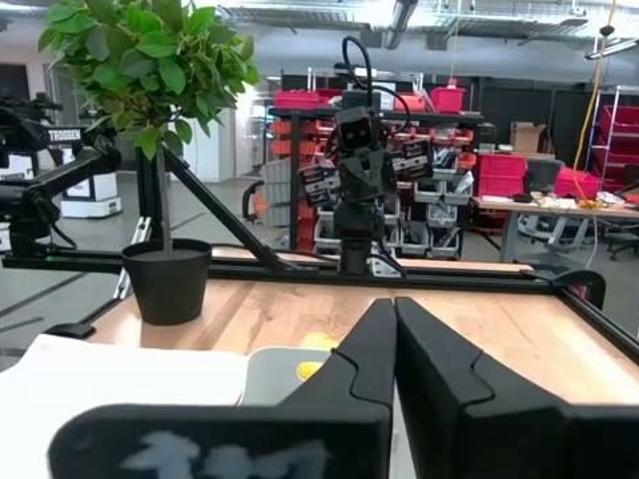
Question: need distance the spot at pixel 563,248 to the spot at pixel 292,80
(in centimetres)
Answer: That's roughly 335.8 centimetres.

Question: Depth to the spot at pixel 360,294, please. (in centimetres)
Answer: I'd estimate 75.6 centimetres.

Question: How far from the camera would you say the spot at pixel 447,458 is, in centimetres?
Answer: It's about 6.2 centimetres away.

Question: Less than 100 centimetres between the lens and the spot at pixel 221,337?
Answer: yes

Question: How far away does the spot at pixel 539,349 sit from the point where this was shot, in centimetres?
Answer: That's 57.6 centimetres.

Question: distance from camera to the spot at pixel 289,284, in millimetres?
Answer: Around 799 millimetres.

